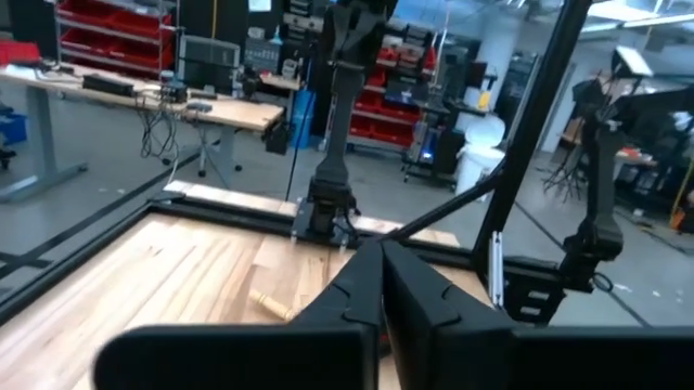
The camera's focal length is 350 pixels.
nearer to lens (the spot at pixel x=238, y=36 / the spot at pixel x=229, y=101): the spot at pixel x=229, y=101
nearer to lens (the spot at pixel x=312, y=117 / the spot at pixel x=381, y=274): the spot at pixel x=381, y=274
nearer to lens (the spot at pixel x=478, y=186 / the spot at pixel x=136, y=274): the spot at pixel x=136, y=274
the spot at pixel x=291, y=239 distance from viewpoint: 0.761m
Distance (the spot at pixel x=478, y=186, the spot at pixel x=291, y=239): 0.413m
